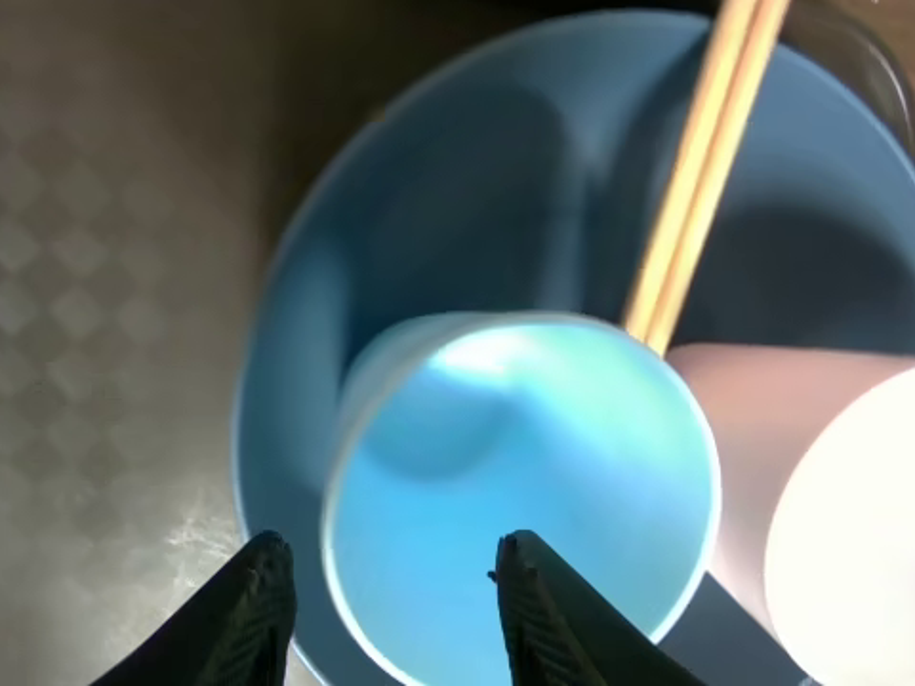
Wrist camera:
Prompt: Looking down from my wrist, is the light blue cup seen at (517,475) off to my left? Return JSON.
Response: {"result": false}

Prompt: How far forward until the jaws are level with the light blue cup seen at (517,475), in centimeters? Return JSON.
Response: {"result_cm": 6.5}

